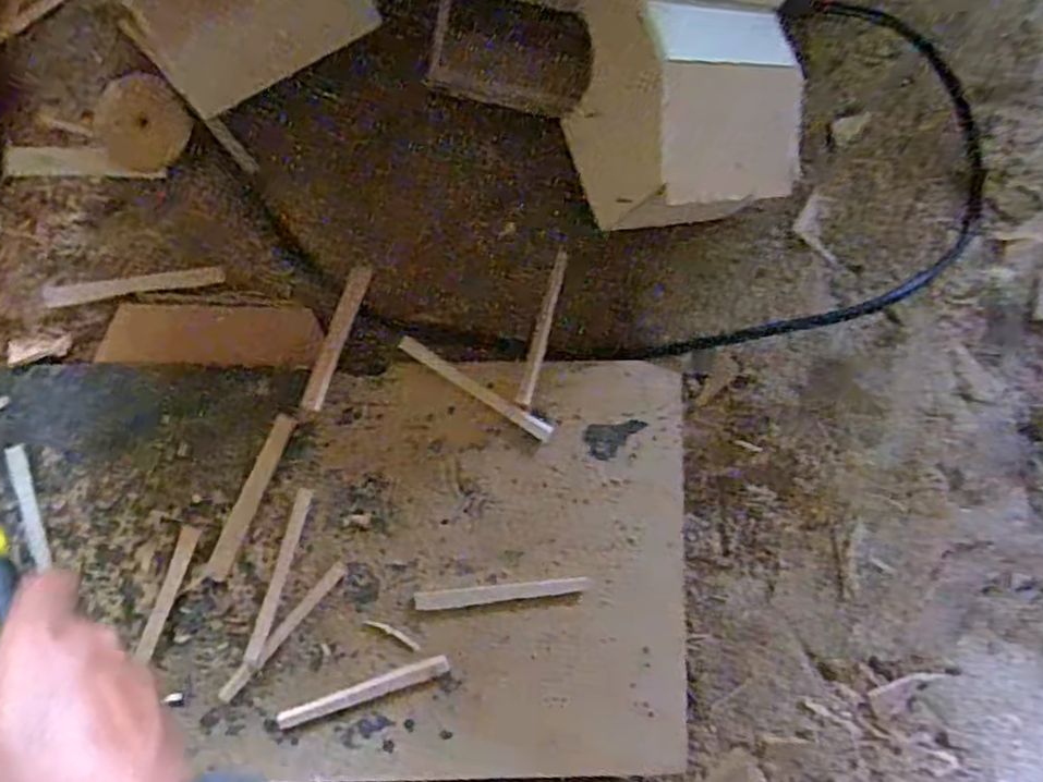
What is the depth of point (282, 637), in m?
0.39
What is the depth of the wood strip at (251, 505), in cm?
39.7
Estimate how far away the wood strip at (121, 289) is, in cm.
40.4
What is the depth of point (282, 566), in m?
0.39
